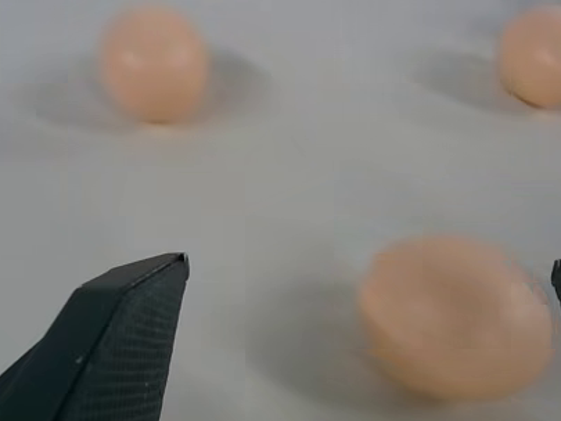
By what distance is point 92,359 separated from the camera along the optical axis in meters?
0.066

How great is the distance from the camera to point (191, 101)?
0.219 m

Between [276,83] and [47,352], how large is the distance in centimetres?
20.2

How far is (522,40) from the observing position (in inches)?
9.46

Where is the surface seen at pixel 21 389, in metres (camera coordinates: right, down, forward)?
(-0.029, 0.020, 0.063)

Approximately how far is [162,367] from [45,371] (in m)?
0.028

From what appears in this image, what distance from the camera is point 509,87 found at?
25.1cm

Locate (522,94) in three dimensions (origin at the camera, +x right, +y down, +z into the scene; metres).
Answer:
(0.111, -0.053, 0.244)

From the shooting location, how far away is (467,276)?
128 millimetres

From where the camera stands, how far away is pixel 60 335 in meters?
0.069

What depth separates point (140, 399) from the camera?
0.080 metres

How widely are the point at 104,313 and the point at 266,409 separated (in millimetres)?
72

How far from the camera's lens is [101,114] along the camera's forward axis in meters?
0.238

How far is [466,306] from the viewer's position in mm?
123

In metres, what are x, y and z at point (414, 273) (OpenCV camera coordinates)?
(0.033, 0.016, 0.132)
